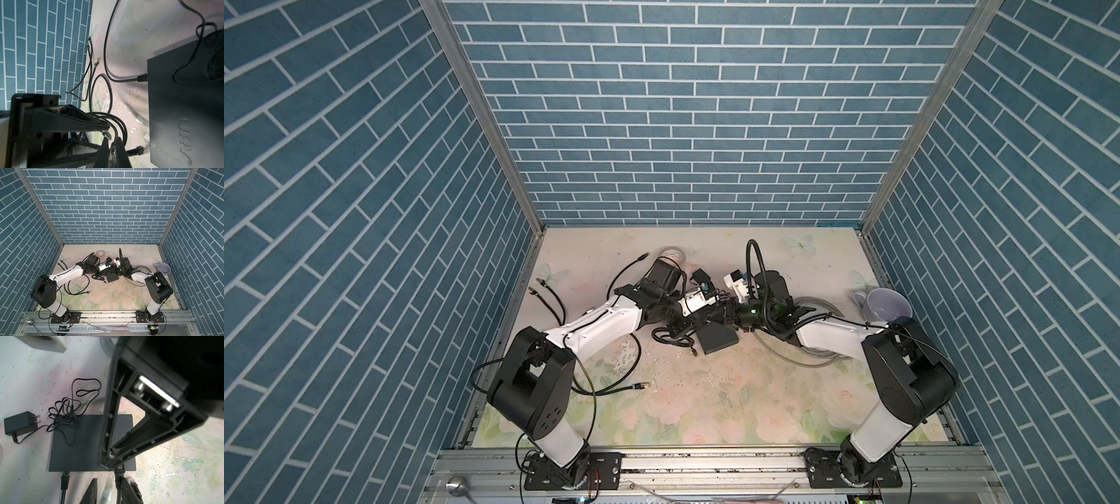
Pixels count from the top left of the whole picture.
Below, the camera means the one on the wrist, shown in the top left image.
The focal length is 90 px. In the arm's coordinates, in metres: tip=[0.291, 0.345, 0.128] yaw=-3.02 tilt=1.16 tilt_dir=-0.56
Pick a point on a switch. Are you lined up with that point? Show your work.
Switch: pixel (192, 116)
Where the gripper would land if lowered vertically: (162, 129)
Gap right in the picture ~ 0.038 m
Gap up in the picture ~ 0.022 m
Picture right, in the arm's axes = (cos(yaw), sin(yaw)) = (cos(-3.02), sin(-3.02)) = (-0.993, -0.121)
Picture up, in the arm's axes = (-sin(yaw), cos(yaw)) = (0.121, -0.993)
Move = gap right * picture right + gap up * picture up = 0.038 * (-0.993, -0.121) + 0.022 * (0.121, -0.993) = (-0.035, -0.026) m
New position = tip + move = (0.291, 0.345) + (-0.035, -0.026) = (0.256, 0.319) m
Length of the move = sqrt((-0.035)**2 + (-0.026)**2) = 0.044 m
Lined up (within 0.02 m)? 0.044 >= 0.02, so no
